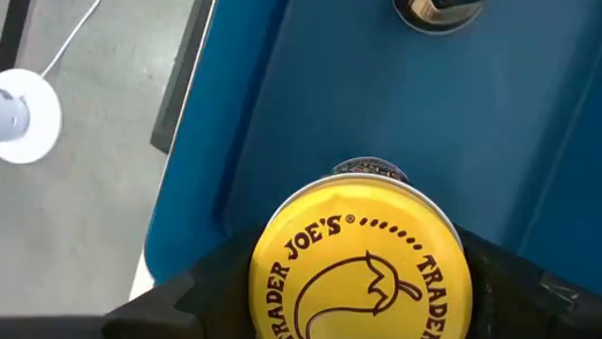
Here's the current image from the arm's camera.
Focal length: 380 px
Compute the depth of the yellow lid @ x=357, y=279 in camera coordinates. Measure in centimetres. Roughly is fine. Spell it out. Eight centimetres
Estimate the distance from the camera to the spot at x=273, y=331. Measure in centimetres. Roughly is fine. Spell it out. Eight centimetres
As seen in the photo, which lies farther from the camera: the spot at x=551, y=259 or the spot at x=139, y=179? The spot at x=139, y=179
